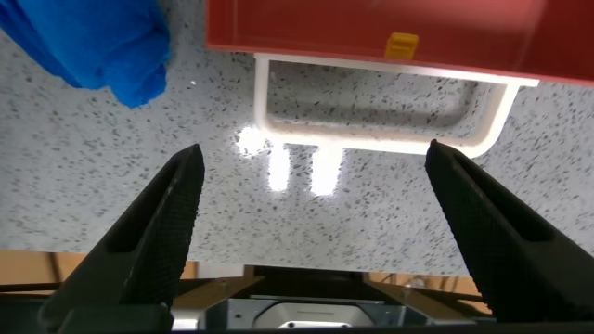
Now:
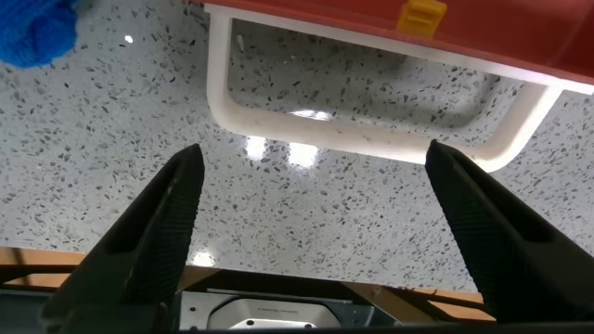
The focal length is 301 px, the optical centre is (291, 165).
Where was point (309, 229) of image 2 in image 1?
[337, 224]
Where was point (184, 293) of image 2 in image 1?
[230, 301]
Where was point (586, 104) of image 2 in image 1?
[554, 97]
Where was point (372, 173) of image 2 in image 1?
[385, 171]
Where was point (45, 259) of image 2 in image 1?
hidden
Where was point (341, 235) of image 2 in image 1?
[364, 227]
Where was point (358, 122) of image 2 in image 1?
[368, 128]
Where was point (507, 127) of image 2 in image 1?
[484, 119]
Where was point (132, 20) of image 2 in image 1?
[196, 70]
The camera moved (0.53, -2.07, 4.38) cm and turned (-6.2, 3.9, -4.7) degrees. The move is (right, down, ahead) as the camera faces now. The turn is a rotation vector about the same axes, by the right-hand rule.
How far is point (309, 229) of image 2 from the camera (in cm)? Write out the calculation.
Match in image 1: (337, 224)
Lens distortion: small
With the camera's turn undone = (337, 224) rotated by (6.2, -3.9, 4.7) degrees = (312, 193)
Disparity in y = 193 - 229 = -36 px
Pixels from centre = 193 - 165 = 28 px
Depth = (focal length * move down - pixels from centre * move ahead) / disparity = (301 * (-2.07) - 28 * 4.38) / (-36) = (-623.07 - 122.64) / (-36) = -745.71 / (-36) = 20.7 cm
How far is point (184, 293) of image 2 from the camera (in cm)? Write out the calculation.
Match in image 1: (230, 301)
Lens distortion: small
With the camera's turn undone = (230, 301) rotated by (6.2, -3.9, 4.7) degrees = (202, 259)
Disparity in y = 259 - 293 = -34 px
Pixels from centre = 259 - 165 = 94 px
Depth = (focal length * move down - pixels from centre * move ahead) / disparity = (301 * (-2.07) - 94 * 4.38) / (-34) = (-623.07 - 411.72) / (-34) = -1034.79 / (-34) = 30.4 cm
